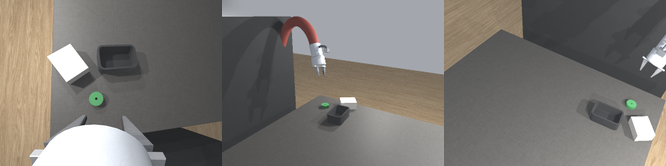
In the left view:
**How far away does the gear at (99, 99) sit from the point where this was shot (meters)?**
It's about 0.307 meters away.

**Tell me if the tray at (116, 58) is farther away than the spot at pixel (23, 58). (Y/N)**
N

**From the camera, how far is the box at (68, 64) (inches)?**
The camera is 11.0 inches from the box at (68, 64).

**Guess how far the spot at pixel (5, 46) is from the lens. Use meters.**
Around 1.029 meters.

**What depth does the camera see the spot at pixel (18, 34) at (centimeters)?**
I'd estimate 107.4 centimeters.

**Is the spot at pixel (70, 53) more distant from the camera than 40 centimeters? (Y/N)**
N

